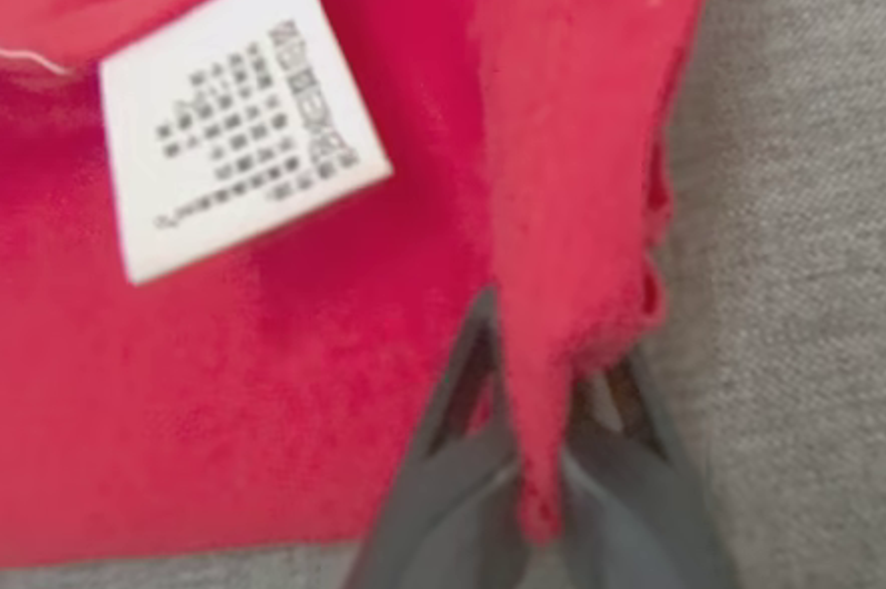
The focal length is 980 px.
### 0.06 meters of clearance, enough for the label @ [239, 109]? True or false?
true

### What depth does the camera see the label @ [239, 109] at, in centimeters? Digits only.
10.2

